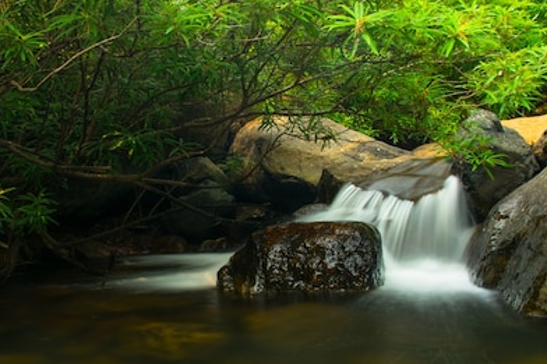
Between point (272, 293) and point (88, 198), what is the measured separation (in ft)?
13.0

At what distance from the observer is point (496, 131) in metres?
8.10

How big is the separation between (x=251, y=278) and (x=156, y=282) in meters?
1.43

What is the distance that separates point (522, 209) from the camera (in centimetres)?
661

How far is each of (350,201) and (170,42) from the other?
5.66 metres

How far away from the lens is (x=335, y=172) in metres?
9.95

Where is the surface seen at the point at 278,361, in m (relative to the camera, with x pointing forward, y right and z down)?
(4.38, 0.04, 1.36)

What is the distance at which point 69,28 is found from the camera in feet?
11.1

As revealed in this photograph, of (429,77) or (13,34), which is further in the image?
(429,77)

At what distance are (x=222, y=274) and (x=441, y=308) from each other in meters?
2.53

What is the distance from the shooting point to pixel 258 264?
6.70m

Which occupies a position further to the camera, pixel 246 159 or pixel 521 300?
pixel 246 159

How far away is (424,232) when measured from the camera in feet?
25.9

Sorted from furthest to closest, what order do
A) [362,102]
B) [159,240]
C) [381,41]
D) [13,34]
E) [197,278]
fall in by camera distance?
[159,240]
[197,278]
[362,102]
[381,41]
[13,34]

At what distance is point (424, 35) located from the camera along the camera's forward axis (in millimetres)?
3695

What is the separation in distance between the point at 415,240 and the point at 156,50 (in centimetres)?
469

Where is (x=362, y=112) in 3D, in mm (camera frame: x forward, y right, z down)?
(5686, 828, -655)

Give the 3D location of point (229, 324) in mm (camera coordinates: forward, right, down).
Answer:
(5396, -411, 1332)

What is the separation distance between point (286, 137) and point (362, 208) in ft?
8.40

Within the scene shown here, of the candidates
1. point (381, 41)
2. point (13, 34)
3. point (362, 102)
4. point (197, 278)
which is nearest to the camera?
point (13, 34)

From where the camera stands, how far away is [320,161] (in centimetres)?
1036

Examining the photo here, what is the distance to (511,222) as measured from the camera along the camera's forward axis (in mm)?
6621

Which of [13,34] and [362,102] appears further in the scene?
[362,102]
